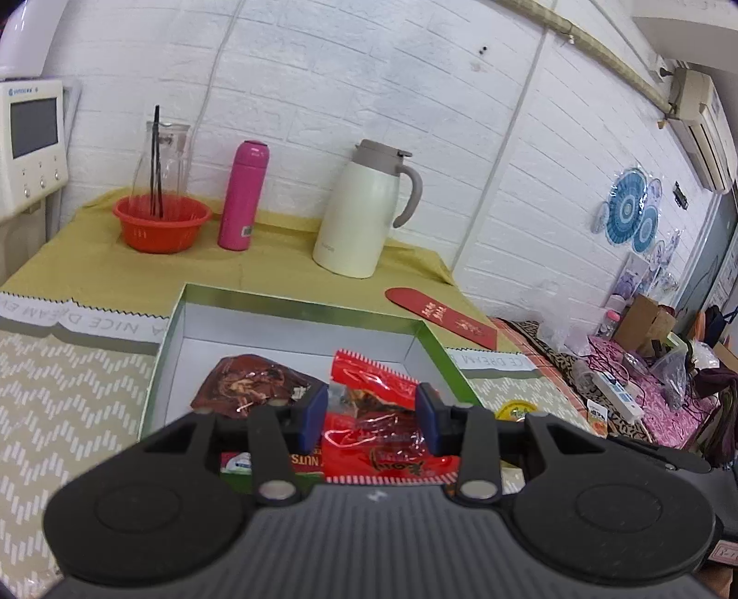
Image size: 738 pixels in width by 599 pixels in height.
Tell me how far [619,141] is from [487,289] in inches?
28.26

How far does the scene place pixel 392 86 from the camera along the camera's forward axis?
0.606 metres

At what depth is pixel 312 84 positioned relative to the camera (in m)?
0.555

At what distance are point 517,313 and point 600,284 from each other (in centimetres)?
45.5

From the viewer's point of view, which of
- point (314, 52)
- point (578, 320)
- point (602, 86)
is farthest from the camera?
point (578, 320)

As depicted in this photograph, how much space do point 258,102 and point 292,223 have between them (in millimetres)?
263

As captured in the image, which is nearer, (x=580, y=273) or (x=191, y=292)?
(x=191, y=292)

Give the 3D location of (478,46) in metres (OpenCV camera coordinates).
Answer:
(0.225, -0.597, 0.597)

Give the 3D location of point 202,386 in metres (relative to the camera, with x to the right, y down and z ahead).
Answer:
(-0.157, 0.071, 0.268)

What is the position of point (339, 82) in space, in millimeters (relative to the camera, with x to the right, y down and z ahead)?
(-80, -441, 569)

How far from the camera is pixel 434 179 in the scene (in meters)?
0.749

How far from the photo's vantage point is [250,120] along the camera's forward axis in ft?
1.817

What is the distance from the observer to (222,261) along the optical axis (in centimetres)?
53.1

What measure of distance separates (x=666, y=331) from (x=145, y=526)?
1837mm

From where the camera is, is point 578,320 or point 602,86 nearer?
point 602,86

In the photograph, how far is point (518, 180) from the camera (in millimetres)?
813

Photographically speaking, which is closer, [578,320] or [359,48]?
[359,48]

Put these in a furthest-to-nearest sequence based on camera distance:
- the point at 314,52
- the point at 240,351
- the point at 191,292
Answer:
the point at 314,52, the point at 240,351, the point at 191,292

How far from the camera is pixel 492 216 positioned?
0.846 meters

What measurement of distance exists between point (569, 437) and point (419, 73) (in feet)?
2.446

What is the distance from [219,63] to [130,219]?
13.30 inches

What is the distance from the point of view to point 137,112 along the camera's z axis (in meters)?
0.455

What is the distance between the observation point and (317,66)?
1.766 ft
